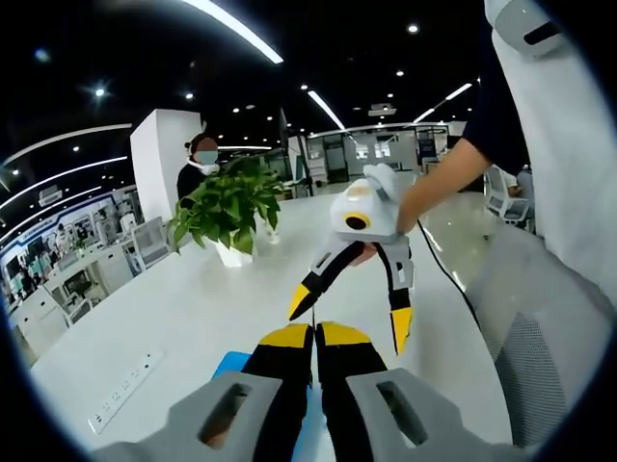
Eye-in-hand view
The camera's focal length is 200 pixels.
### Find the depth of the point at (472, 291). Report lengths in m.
0.295 m

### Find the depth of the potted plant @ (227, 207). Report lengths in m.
0.492 m

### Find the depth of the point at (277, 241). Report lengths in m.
0.799 m

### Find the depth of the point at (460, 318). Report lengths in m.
0.260 m

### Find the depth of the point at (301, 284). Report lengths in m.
0.254 m

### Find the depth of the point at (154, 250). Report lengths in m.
1.870 m

